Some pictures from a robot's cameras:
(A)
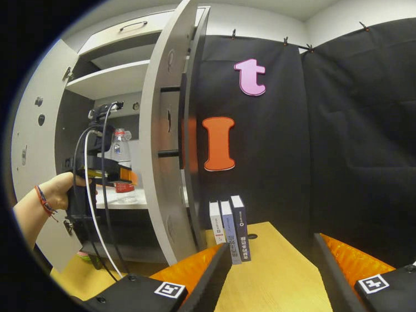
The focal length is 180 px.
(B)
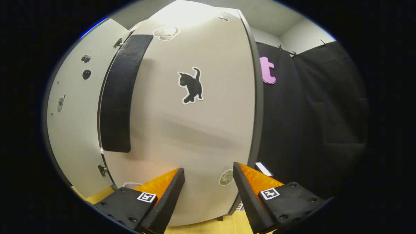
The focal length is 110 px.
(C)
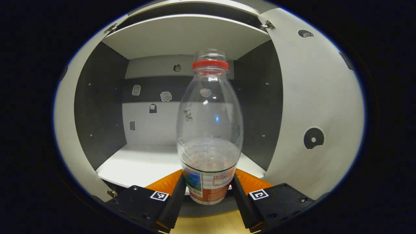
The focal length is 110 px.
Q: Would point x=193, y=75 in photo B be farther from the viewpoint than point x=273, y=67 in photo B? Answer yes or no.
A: no
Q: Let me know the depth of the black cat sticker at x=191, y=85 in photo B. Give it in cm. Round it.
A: ~15 centimeters
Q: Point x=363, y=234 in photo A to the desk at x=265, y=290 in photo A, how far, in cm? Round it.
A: ~67 centimeters
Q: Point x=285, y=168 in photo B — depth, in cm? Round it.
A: ~59 centimeters
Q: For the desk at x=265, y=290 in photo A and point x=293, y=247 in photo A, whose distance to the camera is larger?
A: point x=293, y=247 in photo A
